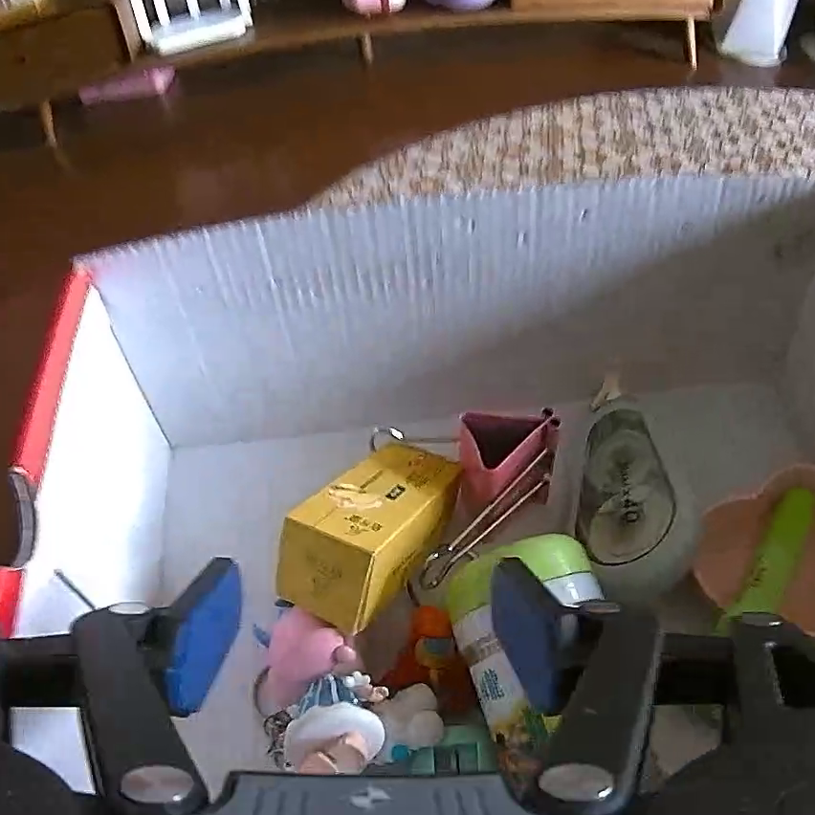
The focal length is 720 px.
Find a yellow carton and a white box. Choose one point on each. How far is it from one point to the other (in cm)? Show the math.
Yellow carton: pixel (356, 539), depth ~ 21.7 cm
White box: pixel (223, 366), depth ~ 27.3 cm
Offset in the image plane ~ 7.6 cm
Depth offset = 27.3 - 21.7 = 5.6 cm
Distance = sqrt(offset in the image plane**2 + depth offset**2) = sqrt(7.6**2 + 5.6**2) = 9.4 cm
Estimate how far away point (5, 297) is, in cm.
124.1
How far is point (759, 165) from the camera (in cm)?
40.5
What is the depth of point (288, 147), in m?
1.411
